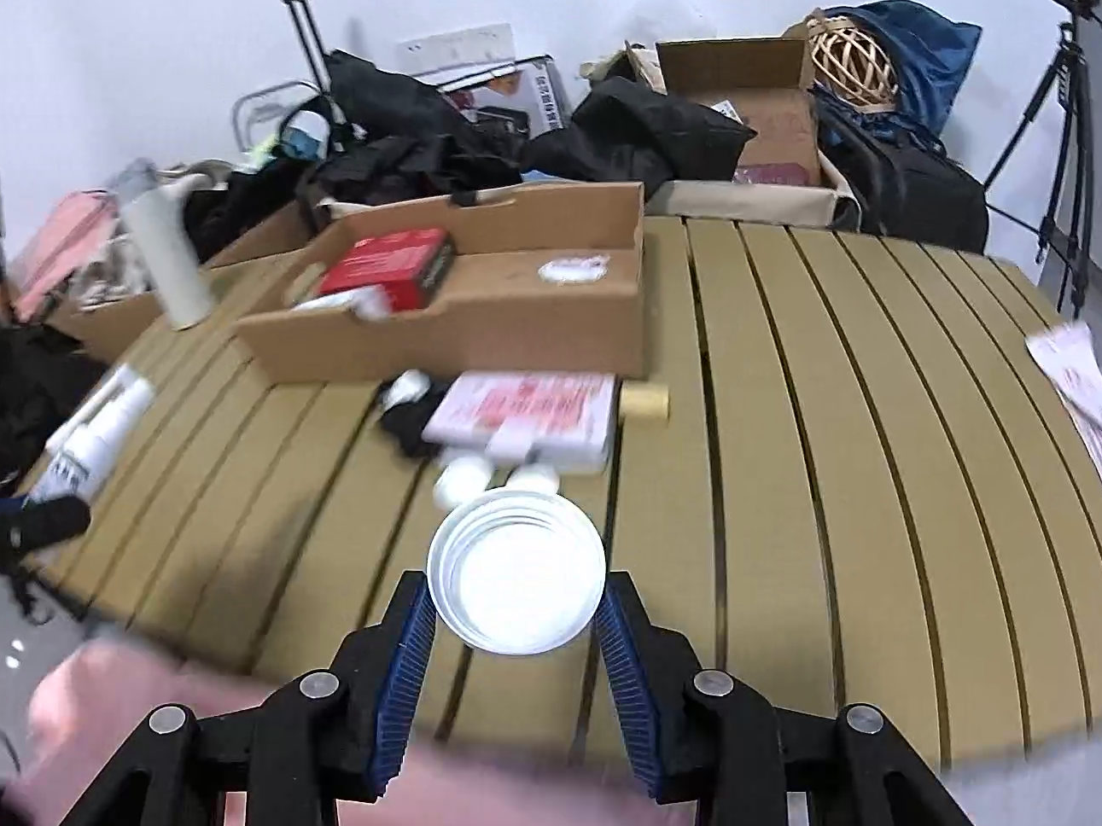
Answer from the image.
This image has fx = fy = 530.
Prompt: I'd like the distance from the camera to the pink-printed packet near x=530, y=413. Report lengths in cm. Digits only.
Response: 31.1

